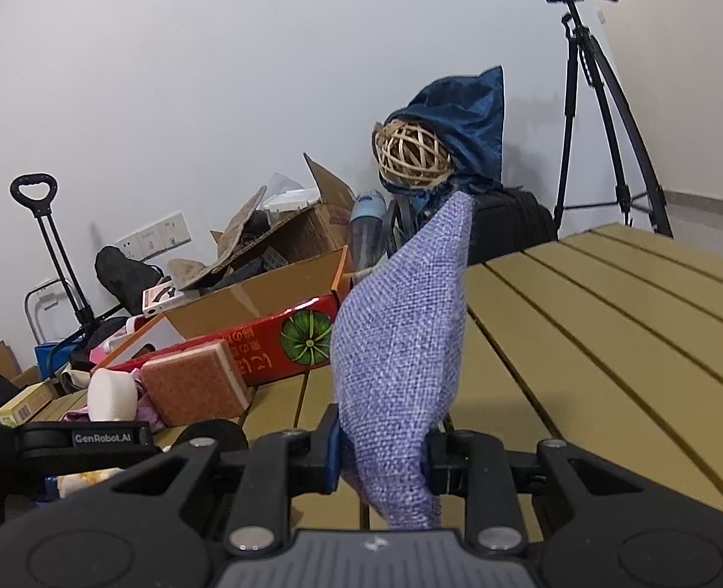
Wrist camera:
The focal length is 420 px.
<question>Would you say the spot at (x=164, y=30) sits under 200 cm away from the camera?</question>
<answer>yes</answer>
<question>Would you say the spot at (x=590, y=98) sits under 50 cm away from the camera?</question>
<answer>no</answer>
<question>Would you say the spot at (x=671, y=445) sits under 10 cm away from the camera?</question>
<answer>no</answer>
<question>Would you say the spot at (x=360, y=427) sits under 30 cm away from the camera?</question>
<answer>yes</answer>
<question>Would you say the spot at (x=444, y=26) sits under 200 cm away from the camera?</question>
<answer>yes</answer>
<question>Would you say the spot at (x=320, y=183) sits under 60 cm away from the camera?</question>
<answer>no</answer>
